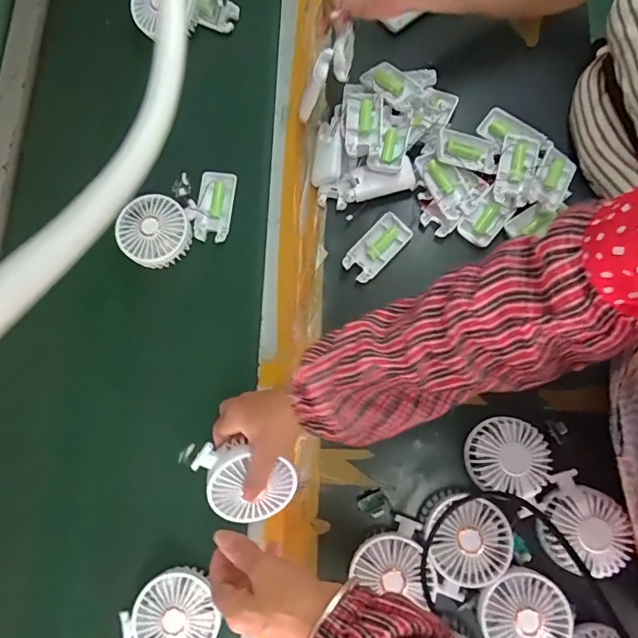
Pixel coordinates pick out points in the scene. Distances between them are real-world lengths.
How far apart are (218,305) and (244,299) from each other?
3.6cm

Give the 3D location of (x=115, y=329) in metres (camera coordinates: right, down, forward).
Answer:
(-0.265, 0.014, 0.619)

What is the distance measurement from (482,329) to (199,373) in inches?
15.98

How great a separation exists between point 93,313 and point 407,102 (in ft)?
1.606

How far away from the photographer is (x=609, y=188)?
23.21 inches

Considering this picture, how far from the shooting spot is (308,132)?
2.209 ft

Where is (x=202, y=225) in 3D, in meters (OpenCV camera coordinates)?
(-0.152, -0.121, 0.619)

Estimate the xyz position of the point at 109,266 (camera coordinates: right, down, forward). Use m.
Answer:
(-0.267, -0.066, 0.606)

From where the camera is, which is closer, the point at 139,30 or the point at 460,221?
the point at 460,221

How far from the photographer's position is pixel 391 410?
0.422m

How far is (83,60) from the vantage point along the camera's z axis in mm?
680

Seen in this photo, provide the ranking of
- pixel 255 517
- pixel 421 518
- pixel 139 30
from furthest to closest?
pixel 139 30 > pixel 421 518 > pixel 255 517

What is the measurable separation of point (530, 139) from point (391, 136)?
0.583ft

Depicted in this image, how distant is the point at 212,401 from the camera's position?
0.636 meters

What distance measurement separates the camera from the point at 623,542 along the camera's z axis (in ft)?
1.559

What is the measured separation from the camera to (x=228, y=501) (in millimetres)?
475

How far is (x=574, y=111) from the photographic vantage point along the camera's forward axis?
62.7cm

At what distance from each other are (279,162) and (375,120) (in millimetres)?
135

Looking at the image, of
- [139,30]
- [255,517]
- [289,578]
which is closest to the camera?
[289,578]

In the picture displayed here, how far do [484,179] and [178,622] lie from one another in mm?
624

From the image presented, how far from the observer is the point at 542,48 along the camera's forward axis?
2.166ft

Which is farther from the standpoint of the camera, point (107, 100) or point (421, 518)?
point (107, 100)
